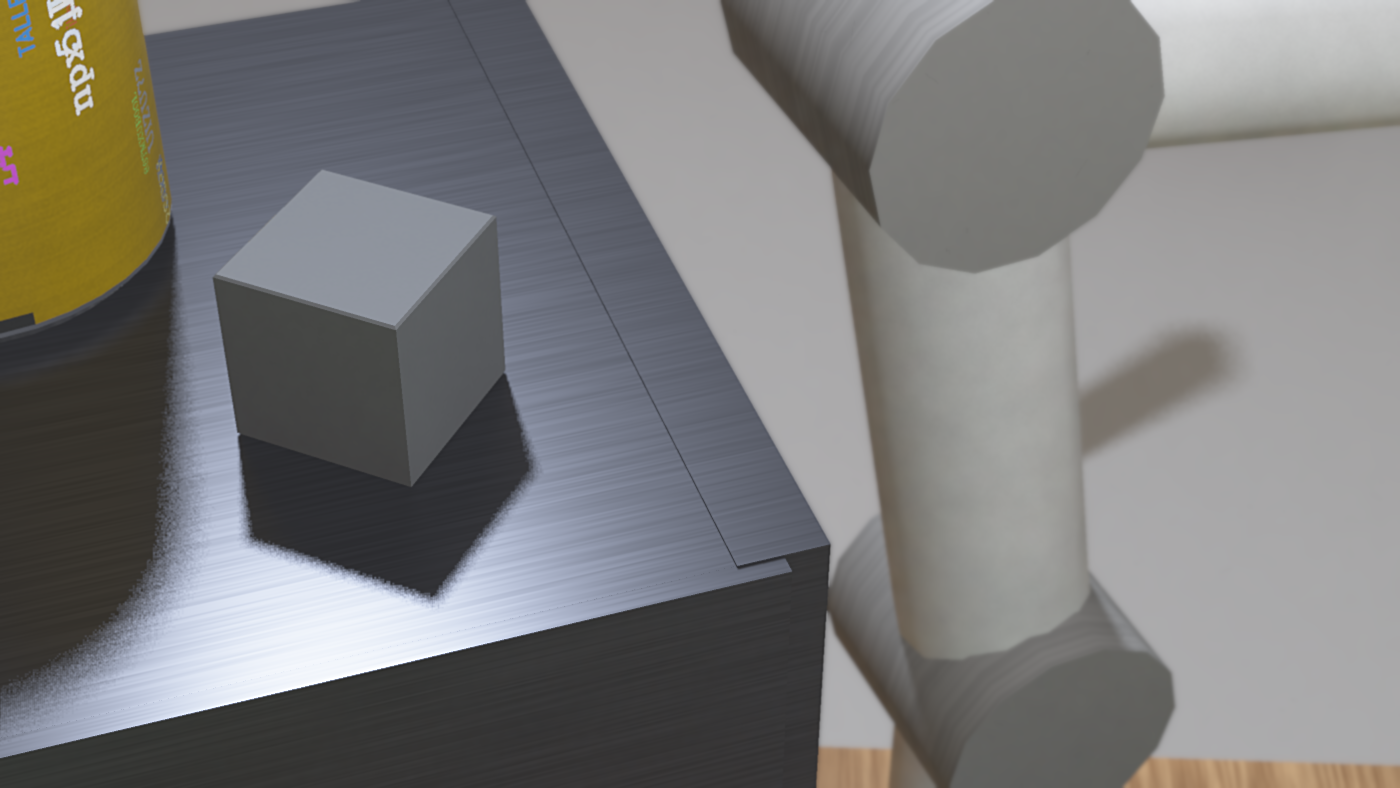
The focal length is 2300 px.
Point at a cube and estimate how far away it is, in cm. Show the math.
Pixel: (363, 325)
Edge pixels: (322, 458), (394, 189)
Apparent span = sqrt((394 - 322)**2 + (458 - 189)**2) = 278 px
Physical span ~ 4.7 cm
Depth = focal length * physical span / apparent span = 2300 * 4.7 / 278 = 38.9 cm
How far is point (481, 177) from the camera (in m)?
0.45
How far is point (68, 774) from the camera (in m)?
0.34
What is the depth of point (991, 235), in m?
0.61
